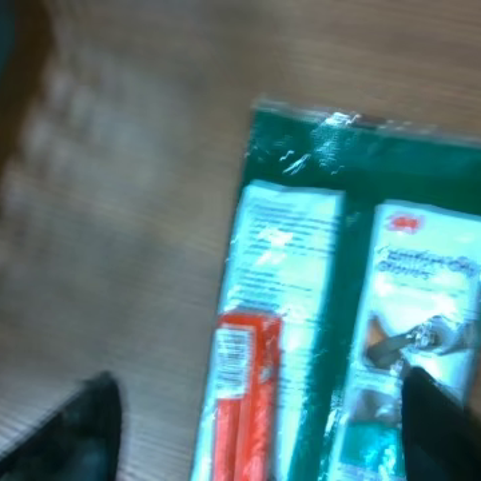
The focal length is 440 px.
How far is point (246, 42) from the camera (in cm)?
25.0
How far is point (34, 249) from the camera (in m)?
0.251
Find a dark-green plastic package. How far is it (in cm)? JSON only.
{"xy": [388, 169], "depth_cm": 23.0}
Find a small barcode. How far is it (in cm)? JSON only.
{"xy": [234, 340], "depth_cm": 21.4}
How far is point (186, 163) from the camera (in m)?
0.247
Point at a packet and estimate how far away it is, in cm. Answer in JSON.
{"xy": [368, 239], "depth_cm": 22.1}
